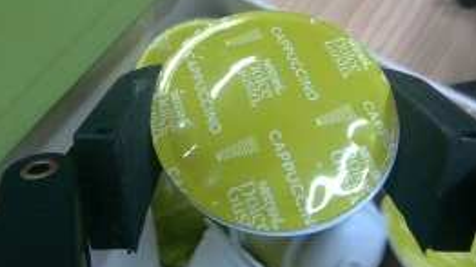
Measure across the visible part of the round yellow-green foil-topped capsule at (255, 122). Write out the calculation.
Actual span ~ 5.6 cm
Edge pixels: (151, 122), (396, 122)
Apparent span = 396 - 151 = 245 px
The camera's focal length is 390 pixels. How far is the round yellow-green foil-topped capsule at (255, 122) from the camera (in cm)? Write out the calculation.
Distance from the camera = focal length * actual span / apparent span = 390 * 5.6 / 245 = 8.9 cm
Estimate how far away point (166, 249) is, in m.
0.143
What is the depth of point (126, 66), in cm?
13.4
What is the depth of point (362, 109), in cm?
8.9
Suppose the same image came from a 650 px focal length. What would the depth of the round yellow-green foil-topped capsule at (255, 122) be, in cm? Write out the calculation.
Distance from the camera = focal length * actual span / apparent span = 650 * 5.6 / 245 = 14.9 cm
